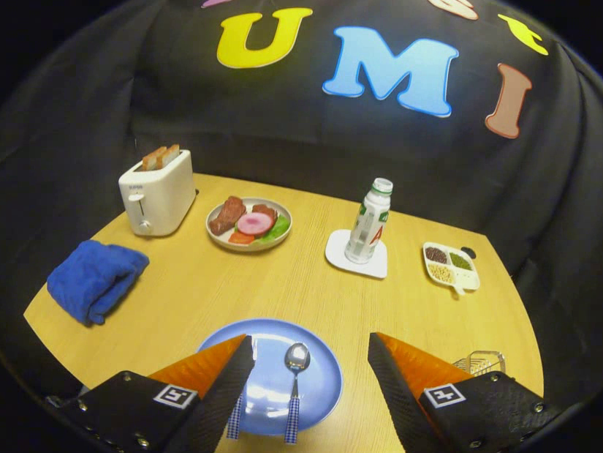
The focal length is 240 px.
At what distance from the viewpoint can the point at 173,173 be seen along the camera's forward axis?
48.2 centimetres

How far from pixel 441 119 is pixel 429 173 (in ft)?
0.619

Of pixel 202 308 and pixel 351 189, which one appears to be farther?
pixel 351 189

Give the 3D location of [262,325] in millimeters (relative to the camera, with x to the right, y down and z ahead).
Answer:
(-63, 172, 336)

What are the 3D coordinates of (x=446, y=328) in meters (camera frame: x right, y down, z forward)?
(0.282, 0.222, 0.363)

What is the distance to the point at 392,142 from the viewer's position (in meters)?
0.591

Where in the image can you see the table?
[281, 293]

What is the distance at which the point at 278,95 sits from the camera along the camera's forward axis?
58.3 cm

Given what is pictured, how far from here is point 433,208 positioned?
672 millimetres

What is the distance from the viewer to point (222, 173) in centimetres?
78.9

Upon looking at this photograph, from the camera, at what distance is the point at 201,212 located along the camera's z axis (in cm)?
62.5

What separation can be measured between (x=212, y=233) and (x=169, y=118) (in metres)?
0.561

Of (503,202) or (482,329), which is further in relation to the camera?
(503,202)

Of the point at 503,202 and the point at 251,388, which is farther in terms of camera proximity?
the point at 503,202

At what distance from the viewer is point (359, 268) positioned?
49.3 centimetres

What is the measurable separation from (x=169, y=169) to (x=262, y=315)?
1.325ft

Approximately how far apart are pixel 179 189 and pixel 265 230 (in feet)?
0.804

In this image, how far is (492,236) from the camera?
652 mm

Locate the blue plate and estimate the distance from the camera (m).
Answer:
[310, 395], 0.244 m
